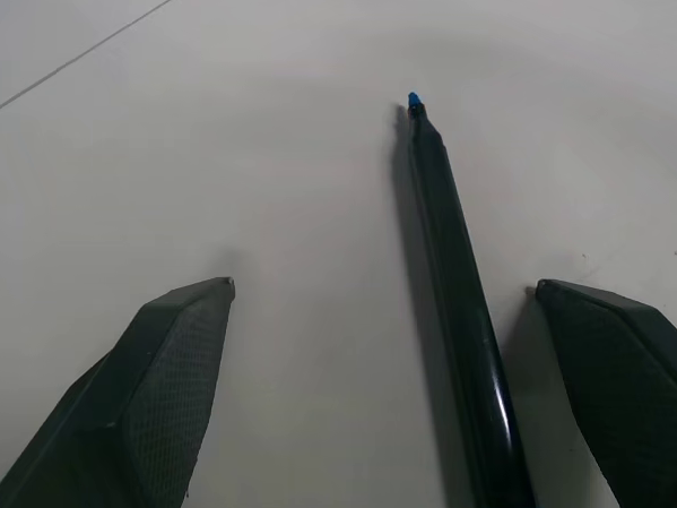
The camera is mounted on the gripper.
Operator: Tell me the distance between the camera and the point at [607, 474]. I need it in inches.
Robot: 2.8in
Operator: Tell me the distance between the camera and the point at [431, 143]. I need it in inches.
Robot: 4.4in
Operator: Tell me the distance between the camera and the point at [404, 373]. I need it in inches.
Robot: 3.6in
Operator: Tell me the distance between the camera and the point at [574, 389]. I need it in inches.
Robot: 3.3in
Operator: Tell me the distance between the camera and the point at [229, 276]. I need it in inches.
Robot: 4.1in
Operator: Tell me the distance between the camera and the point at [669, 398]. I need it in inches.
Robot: 2.3in
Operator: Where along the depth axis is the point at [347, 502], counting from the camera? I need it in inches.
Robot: 3.1in
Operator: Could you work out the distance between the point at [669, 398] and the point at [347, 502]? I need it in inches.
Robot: 2.1in
